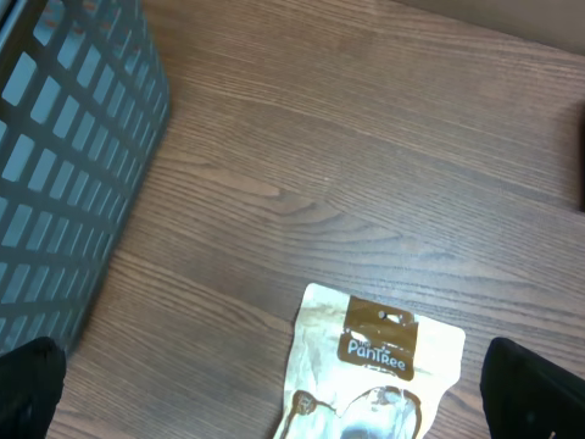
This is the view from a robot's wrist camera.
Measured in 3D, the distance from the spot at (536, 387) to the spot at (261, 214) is thirty-five centimetres.
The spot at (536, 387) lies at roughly eight centimetres from the camera.
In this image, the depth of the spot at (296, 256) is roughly forty-one centimetres.
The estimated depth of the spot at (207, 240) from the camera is forty-one centimetres.
